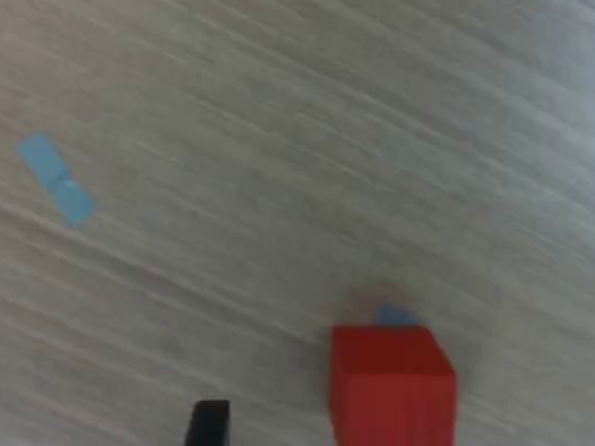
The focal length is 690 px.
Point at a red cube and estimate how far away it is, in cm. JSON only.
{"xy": [393, 377], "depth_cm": 15.6}
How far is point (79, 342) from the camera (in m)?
0.177
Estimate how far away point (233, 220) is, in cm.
17.3
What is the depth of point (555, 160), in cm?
17.4
